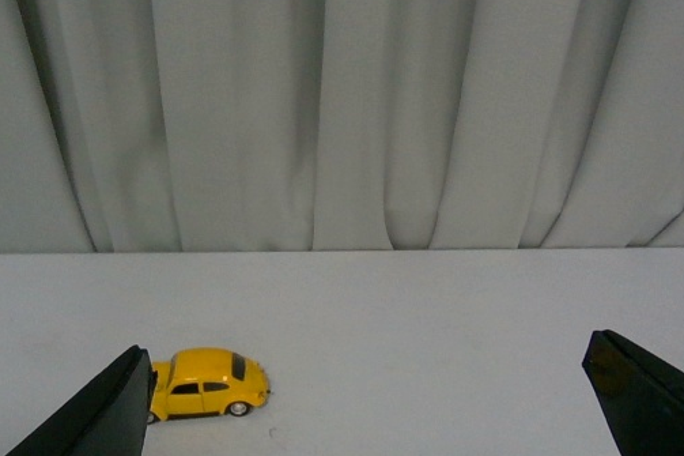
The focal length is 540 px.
### Project the fingertip-to-beetle seen at [208, 385] vector onto the approach axis: how long is it in millimetres? Say it as you would aloud.
Two hundred eleven millimetres

### For the beetle seen at [208, 385], what's the left/right correction for the gripper in millimetres? Say it as you would aloud.
Seventy-eight millimetres to the left

### Hand frame: the beetle seen at [208, 385]'s up/down offset from the tool axis in millimetres? Say it as you would aloud.
Two hundred thirty-one millimetres down

